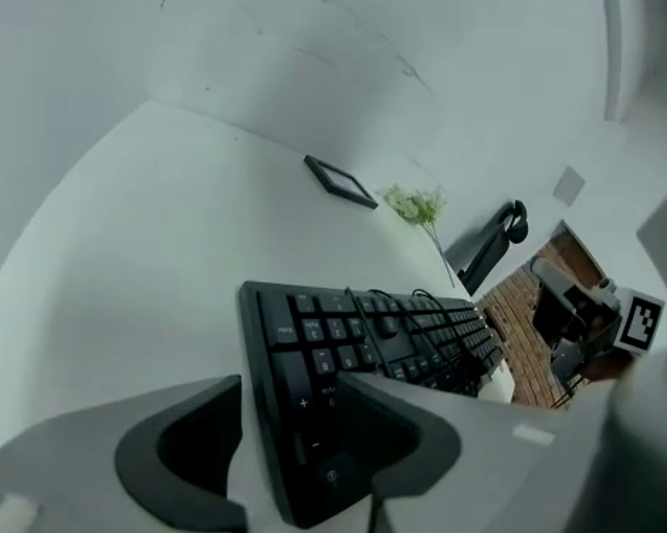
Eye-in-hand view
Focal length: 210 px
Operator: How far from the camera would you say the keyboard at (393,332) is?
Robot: 0.17 m.
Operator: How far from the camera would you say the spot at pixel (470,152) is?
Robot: 0.61 m.
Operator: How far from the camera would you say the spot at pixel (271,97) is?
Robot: 0.33 m.
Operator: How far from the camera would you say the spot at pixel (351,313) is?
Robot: 0.16 m.
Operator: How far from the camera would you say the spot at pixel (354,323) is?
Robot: 0.15 m.
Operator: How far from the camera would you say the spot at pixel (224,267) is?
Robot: 0.15 m.
